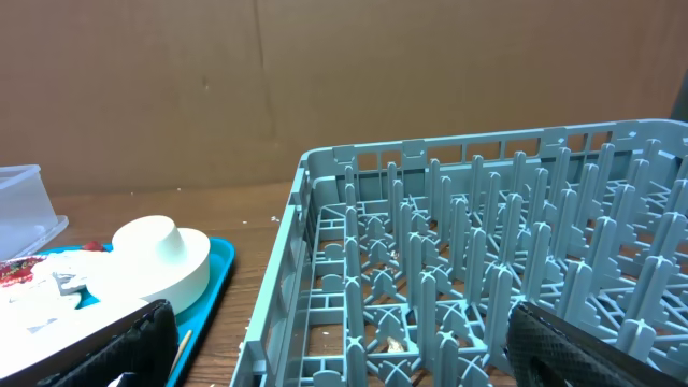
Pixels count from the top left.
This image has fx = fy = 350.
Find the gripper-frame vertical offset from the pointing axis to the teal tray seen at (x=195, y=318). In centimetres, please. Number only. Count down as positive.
18.7
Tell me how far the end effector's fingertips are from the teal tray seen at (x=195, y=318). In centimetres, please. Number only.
30.4
